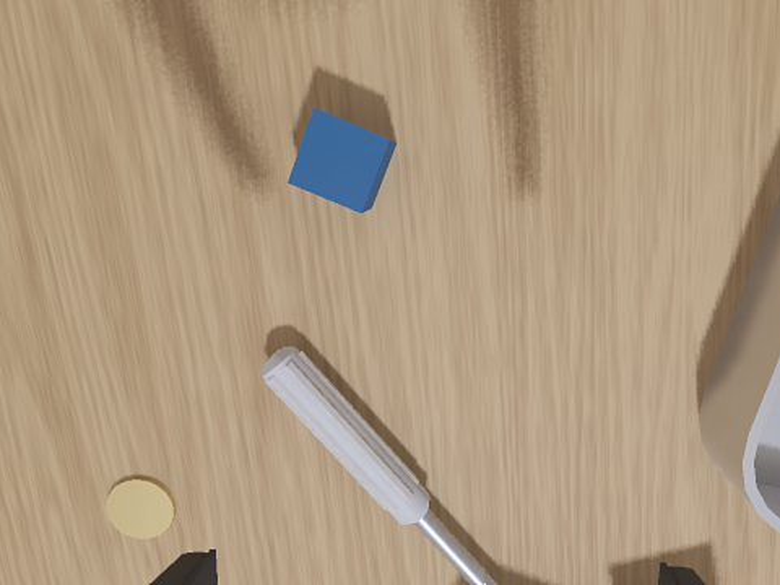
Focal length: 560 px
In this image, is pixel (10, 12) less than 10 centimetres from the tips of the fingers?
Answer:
No
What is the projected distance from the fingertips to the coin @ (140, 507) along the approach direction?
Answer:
Approximately 101 millimetres
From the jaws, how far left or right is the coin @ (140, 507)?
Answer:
Left: 116 millimetres
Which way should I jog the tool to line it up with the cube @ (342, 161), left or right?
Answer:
Left
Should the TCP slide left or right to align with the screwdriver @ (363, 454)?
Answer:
Left
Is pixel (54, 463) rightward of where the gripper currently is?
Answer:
No
